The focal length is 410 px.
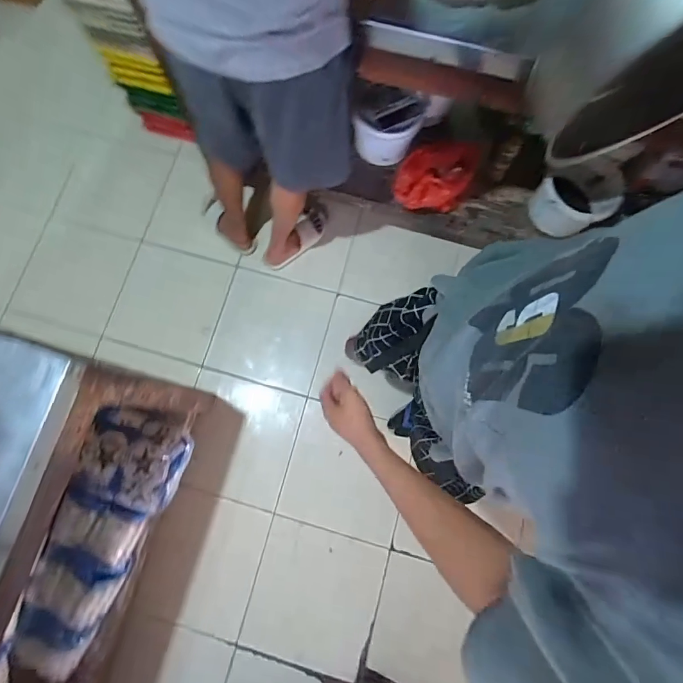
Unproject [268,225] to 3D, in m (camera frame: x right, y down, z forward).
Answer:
(-0.280, -0.442, 1.535)

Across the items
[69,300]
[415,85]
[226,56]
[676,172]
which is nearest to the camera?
[226,56]

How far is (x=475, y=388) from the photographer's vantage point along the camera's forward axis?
377 mm

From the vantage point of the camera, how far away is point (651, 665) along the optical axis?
0.188 m

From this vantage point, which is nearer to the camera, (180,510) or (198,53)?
(198,53)

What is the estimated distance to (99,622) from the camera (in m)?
1.057

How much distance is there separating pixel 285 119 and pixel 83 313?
116.6 cm

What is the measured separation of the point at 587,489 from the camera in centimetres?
22.3

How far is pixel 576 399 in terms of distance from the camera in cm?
23.8

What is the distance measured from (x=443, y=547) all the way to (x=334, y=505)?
1058 millimetres

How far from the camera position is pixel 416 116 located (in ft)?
4.036

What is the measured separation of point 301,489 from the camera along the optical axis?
4.680 feet

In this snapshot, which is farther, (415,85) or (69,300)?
(69,300)

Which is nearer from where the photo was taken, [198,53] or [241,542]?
[198,53]

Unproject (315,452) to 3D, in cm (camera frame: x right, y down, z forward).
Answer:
(-9.5, 38.9, 145.6)

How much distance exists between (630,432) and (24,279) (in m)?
1.868

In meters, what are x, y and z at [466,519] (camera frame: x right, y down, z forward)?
(0.129, 0.184, 0.438)

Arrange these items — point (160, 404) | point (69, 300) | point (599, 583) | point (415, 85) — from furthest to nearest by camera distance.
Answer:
point (69, 300), point (160, 404), point (415, 85), point (599, 583)

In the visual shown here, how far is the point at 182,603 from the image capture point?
133.6cm

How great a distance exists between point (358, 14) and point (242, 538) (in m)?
1.482

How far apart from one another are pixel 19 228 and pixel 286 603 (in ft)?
7.389

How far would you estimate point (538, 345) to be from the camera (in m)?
0.294

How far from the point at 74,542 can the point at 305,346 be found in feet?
2.948
